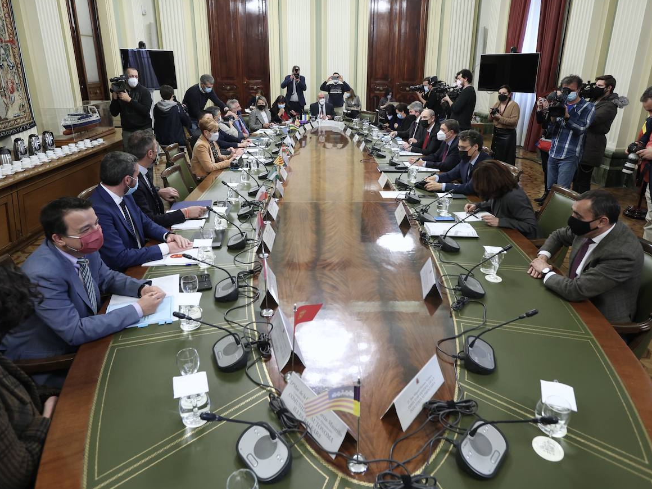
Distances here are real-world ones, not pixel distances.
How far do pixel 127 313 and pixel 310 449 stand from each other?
35.8 inches

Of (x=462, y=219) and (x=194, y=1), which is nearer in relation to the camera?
(x=462, y=219)

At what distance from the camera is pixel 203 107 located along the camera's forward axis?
24.3 feet

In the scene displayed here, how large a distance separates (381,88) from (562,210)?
886 centimetres

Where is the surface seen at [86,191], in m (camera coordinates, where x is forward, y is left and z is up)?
(2.89, 1.49, 0.33)

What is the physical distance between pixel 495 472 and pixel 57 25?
7.24 m

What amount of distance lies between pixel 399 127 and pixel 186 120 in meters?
3.37

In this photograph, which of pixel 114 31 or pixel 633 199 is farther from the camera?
pixel 114 31

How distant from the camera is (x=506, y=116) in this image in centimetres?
599

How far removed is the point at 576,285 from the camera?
197cm

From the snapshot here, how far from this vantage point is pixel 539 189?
20.5 feet

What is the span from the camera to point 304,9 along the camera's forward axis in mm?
10410

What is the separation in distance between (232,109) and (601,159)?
16.0 ft

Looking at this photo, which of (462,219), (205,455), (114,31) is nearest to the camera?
(205,455)

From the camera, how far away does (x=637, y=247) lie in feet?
6.52

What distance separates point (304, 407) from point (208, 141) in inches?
155

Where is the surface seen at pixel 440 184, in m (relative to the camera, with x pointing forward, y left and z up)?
(3.63, -0.88, 0.46)

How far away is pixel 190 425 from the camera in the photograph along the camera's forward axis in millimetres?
1277

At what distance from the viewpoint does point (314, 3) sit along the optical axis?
1039 cm

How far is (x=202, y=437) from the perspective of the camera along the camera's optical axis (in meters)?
1.24

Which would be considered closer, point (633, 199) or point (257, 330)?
point (257, 330)

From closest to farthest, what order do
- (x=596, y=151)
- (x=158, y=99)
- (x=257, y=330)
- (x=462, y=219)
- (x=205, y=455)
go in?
(x=205, y=455) < (x=257, y=330) < (x=462, y=219) < (x=596, y=151) < (x=158, y=99)

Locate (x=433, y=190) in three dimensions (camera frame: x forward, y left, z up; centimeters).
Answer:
(360, -82, 41)
